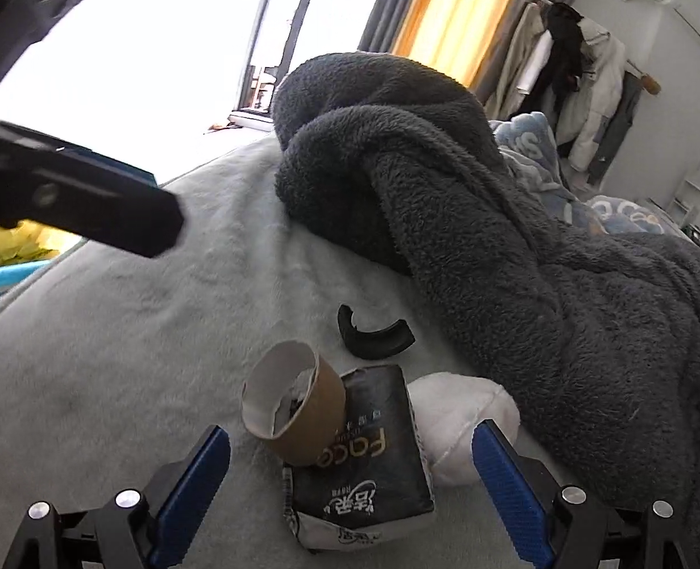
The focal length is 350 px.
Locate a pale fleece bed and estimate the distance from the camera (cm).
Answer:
(96, 344), 14.1 cm

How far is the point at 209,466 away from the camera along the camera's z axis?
8.7cm

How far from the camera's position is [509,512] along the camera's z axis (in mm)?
72

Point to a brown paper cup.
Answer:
[295, 412]

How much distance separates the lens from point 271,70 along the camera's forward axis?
2017 mm

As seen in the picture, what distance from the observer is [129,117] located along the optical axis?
1.158m

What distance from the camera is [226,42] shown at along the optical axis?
1585 mm

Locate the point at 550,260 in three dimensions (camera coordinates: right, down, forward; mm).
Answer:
(167, -25, 259)

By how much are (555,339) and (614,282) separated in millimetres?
104

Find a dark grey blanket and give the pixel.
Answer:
(550, 265)

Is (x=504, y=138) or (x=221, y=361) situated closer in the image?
(x=221, y=361)

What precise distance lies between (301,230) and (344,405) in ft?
0.644

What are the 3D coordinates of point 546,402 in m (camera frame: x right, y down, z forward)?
(0.123, 0.069, 0.183)

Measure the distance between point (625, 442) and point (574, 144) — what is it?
194.1 centimetres

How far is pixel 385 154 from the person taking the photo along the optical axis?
0.232m

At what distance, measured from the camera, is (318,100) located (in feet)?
1.026

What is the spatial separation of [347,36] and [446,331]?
7.387ft

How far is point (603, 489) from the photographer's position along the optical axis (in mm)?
155

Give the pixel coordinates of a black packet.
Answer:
[369, 458]

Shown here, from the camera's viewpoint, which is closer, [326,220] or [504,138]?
[326,220]

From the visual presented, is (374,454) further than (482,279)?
No
